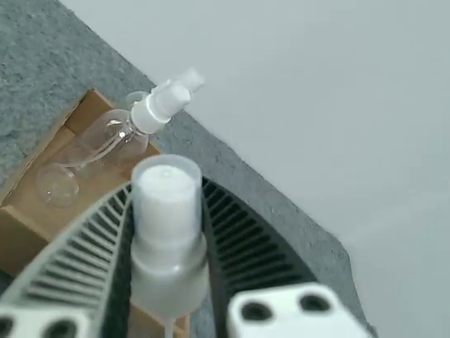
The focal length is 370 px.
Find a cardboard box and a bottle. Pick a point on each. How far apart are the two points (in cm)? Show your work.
Cardboard box: pixel (16, 224), depth: about 19.8 cm
Bottle: pixel (117, 136), depth: about 28.6 cm
Difference in the image plane: about 5.9 cm
Depth difference = 28.6 - 19.8 = 8.8 cm
Distance = sqrt(difference in the image plane^2 + depth difference^2) = sqrt(5.9^2 + 8.8^2) = 10.6 cm
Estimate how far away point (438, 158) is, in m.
0.61
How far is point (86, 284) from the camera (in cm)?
8.4
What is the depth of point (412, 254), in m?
0.80
